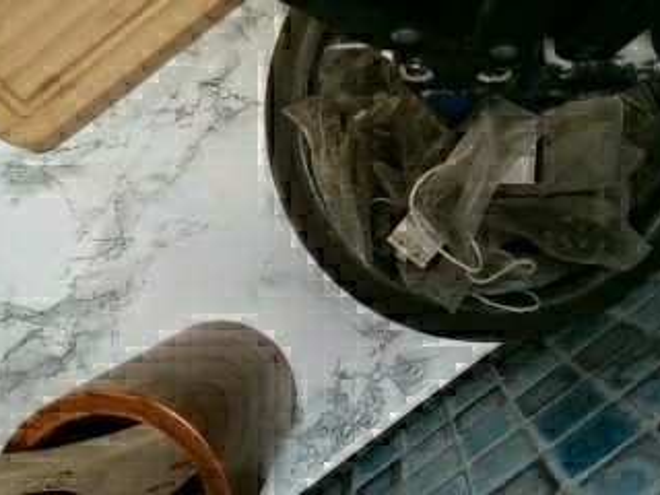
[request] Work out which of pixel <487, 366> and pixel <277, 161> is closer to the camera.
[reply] pixel <277, 161>
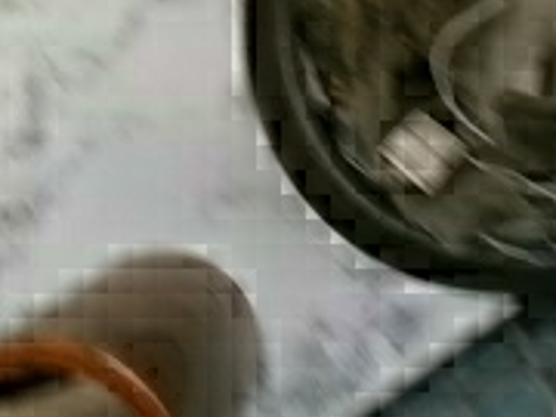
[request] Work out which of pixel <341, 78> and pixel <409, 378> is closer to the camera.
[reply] pixel <341, 78>
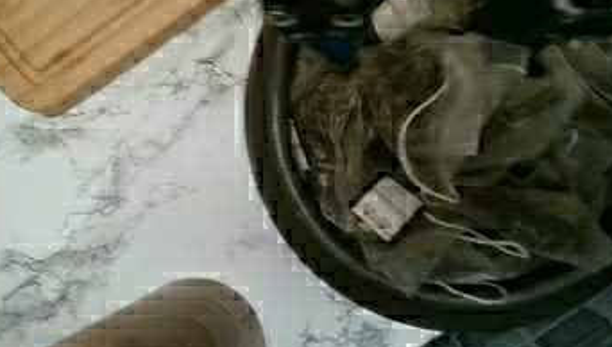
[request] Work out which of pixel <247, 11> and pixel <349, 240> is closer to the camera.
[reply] pixel <349, 240>
